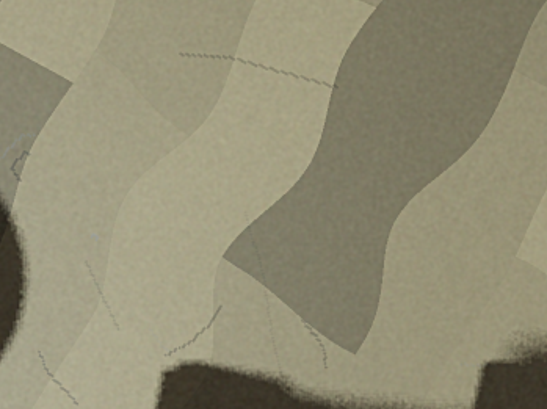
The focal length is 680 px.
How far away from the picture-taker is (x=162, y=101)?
157 mm

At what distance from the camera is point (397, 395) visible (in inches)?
5.92

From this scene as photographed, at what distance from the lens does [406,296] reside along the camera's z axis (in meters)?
0.152

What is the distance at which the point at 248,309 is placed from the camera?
6.00 inches

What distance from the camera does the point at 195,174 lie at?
155 millimetres

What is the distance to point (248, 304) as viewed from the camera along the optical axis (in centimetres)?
15.3
